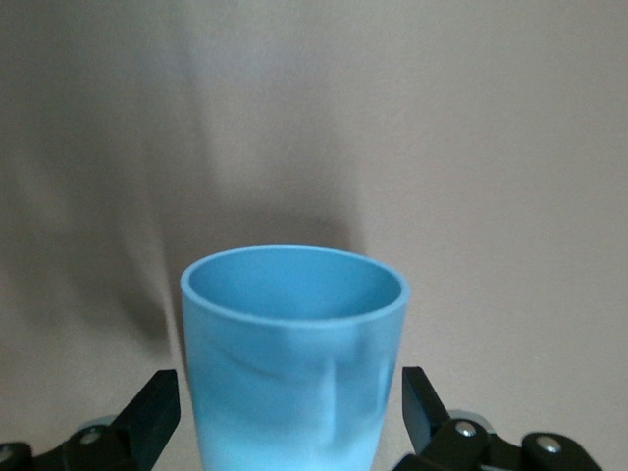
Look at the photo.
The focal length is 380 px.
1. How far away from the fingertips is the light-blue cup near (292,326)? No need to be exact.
Approximately 65 mm.
